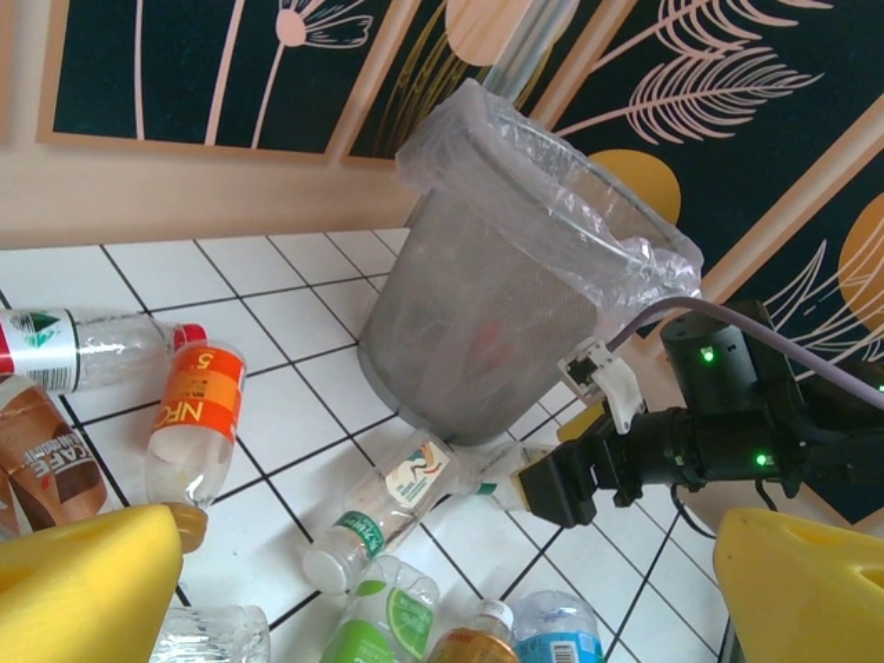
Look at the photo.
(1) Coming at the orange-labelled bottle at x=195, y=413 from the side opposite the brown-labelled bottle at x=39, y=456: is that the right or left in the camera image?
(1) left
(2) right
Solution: (2)
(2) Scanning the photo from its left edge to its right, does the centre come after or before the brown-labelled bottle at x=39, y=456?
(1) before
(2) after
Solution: (2)
